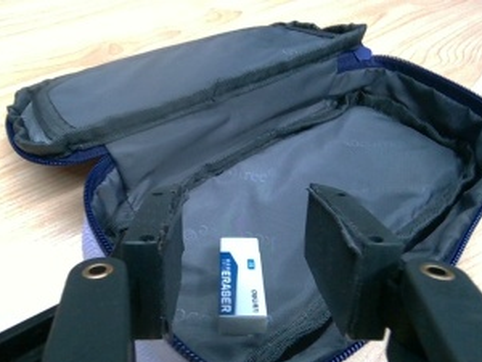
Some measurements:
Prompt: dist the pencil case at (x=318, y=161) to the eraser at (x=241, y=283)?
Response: They're about 10.1 cm apart.

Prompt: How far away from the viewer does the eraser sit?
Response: Close to 13.9 cm.

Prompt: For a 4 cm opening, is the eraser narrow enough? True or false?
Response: True

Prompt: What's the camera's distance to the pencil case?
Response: 20.6 cm from the camera.

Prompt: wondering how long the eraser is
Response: 3.9 cm, roughly.

